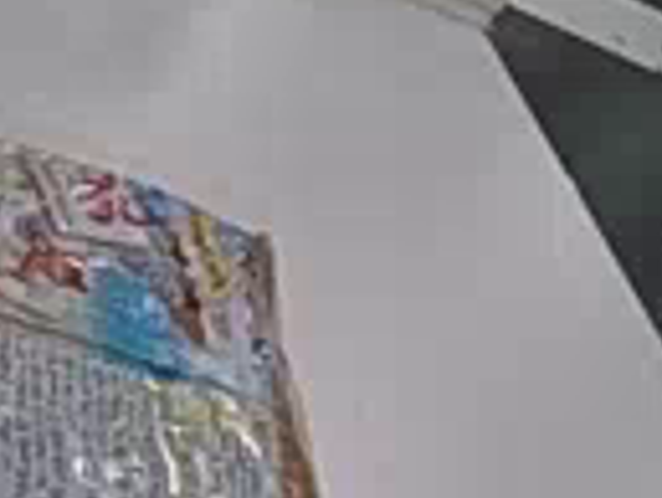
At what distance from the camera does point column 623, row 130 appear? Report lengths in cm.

roughly 323 cm

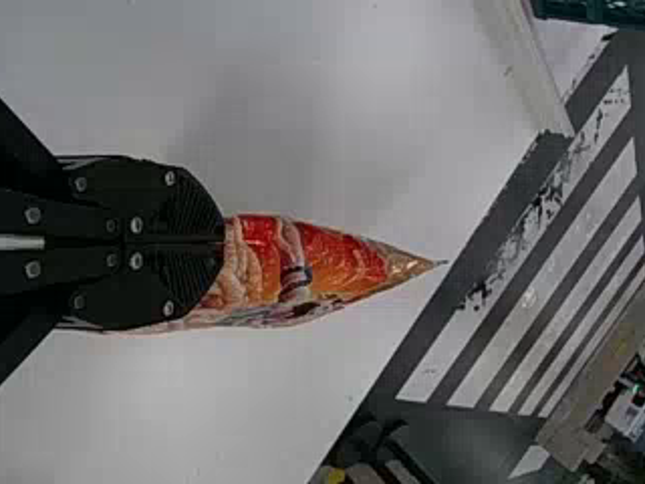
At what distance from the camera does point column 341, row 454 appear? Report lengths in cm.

roughly 229 cm

